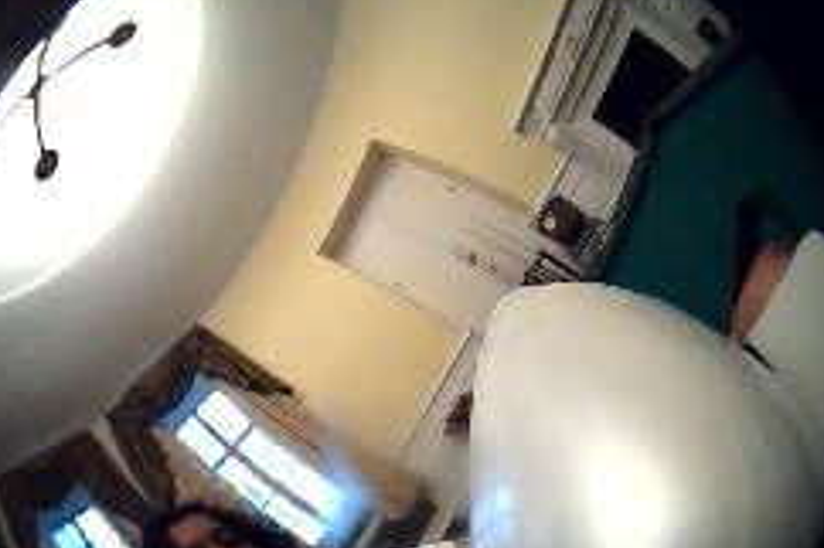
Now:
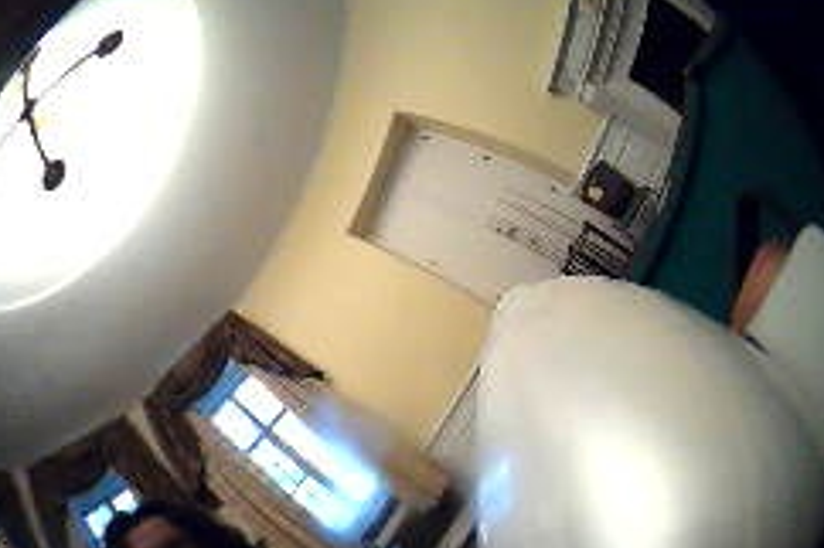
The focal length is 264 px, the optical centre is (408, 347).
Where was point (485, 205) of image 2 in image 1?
[449, 233]
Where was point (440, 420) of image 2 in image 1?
[407, 438]
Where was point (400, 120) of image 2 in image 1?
[375, 148]
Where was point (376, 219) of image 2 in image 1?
[345, 242]
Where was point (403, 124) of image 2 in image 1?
[377, 151]
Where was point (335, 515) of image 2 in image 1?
[306, 532]
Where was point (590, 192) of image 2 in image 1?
[546, 222]
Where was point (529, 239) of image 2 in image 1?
[489, 266]
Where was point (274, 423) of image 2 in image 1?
[239, 441]
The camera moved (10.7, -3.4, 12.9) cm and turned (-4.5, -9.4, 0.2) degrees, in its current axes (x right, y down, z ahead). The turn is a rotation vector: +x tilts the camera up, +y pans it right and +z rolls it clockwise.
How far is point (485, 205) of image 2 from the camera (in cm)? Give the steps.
In image 1: (449, 233)
Lens distortion: too large to triangulate
Depth: about 240.9 cm
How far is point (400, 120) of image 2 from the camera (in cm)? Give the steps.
In image 1: (375, 148)
Lens distortion: too large to triangulate
Depth: about 221.1 cm
